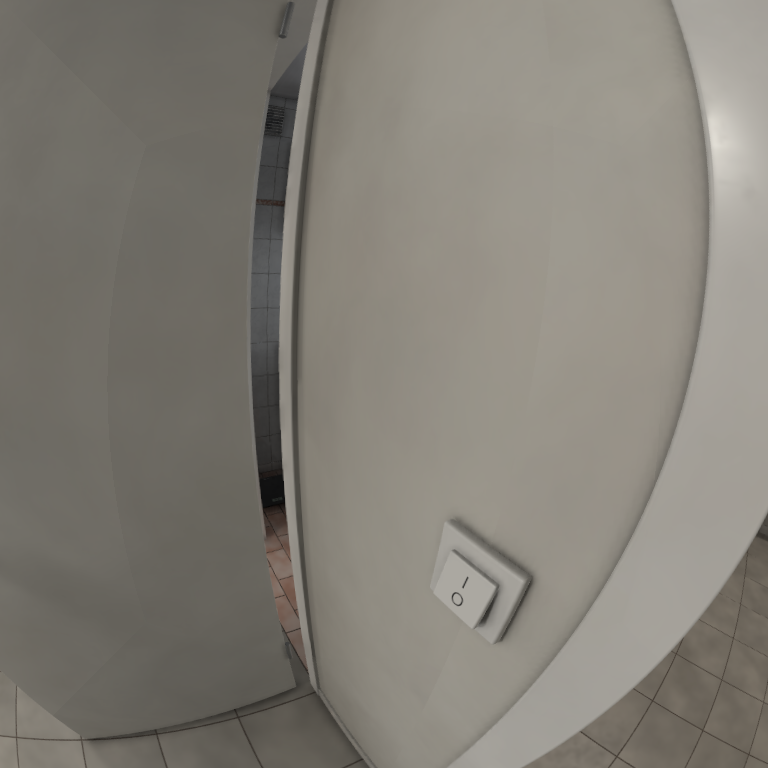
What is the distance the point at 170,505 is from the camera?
502 millimetres

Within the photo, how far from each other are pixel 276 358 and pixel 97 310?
1701 mm

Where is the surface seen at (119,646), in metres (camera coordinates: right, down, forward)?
(-0.587, 0.583, 0.465)

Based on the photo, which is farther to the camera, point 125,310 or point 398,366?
point 125,310

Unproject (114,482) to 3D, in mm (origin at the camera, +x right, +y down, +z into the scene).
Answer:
(-431, 157, 432)

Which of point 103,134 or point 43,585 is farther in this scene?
point 43,585

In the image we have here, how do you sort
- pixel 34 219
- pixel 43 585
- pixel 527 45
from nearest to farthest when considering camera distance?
pixel 527 45 → pixel 34 219 → pixel 43 585

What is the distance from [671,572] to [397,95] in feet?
1.350

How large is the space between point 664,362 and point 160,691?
3.884ft

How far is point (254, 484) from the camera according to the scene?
1.954ft

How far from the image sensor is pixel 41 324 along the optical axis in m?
0.314

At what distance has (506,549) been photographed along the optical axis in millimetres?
219

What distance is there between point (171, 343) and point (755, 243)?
590 mm

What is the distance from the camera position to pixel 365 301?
0.339m

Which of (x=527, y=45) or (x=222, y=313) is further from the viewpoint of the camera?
(x=222, y=313)

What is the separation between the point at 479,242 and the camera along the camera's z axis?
0.702 ft

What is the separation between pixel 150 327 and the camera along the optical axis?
0.422 m

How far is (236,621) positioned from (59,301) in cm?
75.0

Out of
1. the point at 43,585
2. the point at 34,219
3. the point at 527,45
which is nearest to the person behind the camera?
the point at 527,45

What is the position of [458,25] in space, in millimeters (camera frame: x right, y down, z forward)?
(61, -296, 177)

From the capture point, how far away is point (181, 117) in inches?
13.54

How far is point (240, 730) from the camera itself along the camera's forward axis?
65.5 cm

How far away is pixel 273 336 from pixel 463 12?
1965 millimetres
